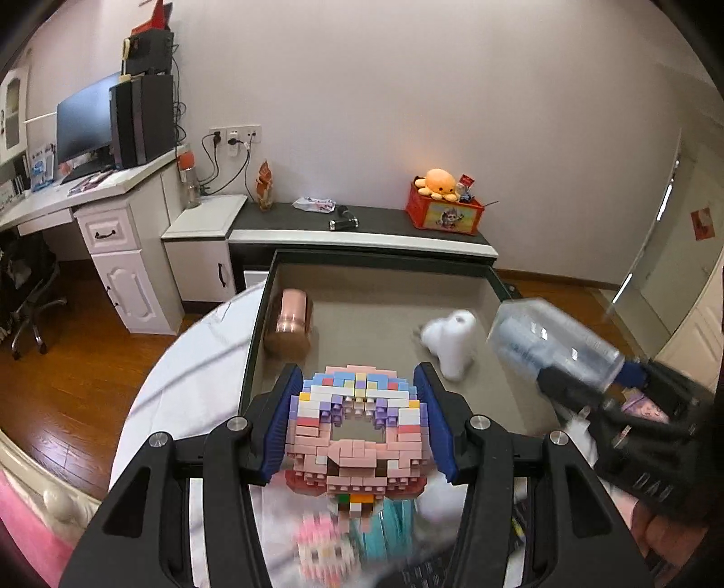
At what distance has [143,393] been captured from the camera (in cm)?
20.8

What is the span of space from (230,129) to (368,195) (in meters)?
0.756

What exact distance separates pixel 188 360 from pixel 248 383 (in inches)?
4.30

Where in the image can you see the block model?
(358, 421)

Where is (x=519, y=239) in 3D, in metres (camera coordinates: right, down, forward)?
(1.088, -0.384, 1.590)

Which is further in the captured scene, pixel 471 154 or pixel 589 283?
pixel 589 283

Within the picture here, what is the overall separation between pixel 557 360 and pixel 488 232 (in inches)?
64.51

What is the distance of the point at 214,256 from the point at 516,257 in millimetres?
1820

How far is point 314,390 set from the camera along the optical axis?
103mm

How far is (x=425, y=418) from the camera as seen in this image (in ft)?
0.312

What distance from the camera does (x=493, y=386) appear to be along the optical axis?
0.878ft

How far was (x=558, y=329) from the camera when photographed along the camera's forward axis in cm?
13.2

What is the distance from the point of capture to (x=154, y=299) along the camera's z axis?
0.927 m

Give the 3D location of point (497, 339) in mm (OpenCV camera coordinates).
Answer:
(87, 26, 155)

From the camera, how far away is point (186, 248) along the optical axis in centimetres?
96.9

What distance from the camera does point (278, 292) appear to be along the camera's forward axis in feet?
0.921

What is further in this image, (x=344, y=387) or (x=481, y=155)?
(x=481, y=155)

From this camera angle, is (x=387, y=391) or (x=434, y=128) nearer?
(x=387, y=391)
